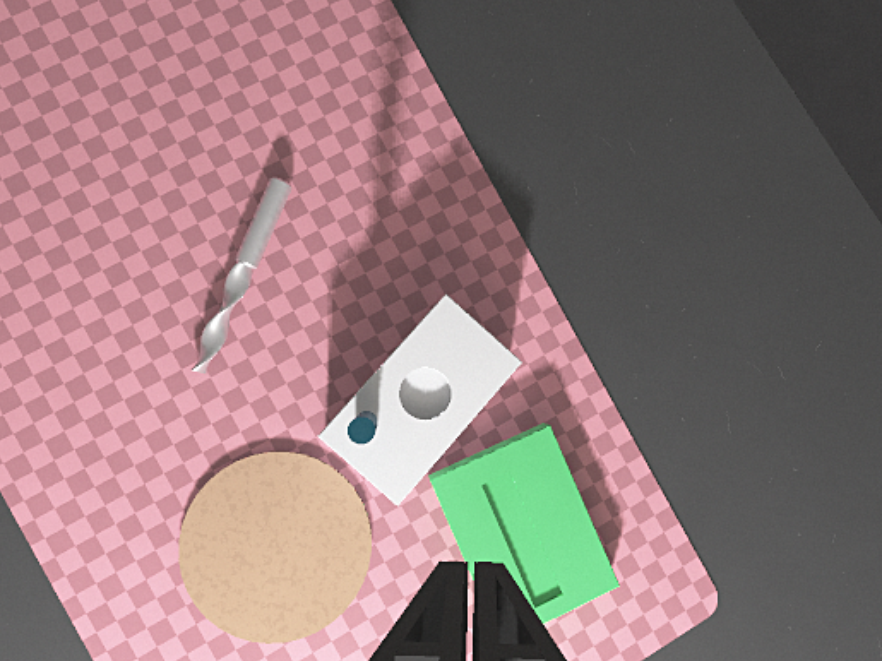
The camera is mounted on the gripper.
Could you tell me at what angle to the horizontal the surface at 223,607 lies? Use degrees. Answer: 0 deg
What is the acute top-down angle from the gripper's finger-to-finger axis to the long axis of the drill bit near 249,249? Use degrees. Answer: 70 deg
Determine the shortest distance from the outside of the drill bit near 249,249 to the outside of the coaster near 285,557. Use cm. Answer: 5 centimetres
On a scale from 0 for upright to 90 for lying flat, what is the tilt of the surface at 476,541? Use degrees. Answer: 90 deg
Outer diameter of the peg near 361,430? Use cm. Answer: 1 centimetre
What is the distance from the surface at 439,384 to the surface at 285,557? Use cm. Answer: 13 centimetres
